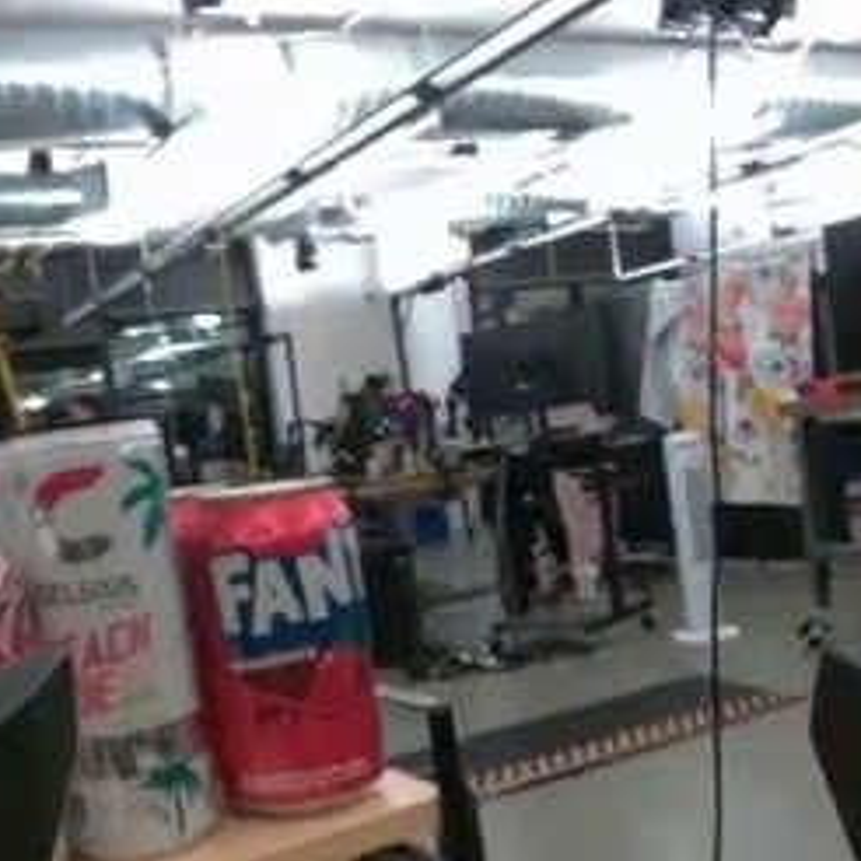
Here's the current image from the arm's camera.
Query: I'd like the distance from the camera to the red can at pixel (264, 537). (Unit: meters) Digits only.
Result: 0.414
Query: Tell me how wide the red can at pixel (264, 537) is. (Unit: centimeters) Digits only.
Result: 6.4
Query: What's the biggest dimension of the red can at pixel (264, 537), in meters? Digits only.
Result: 0.121
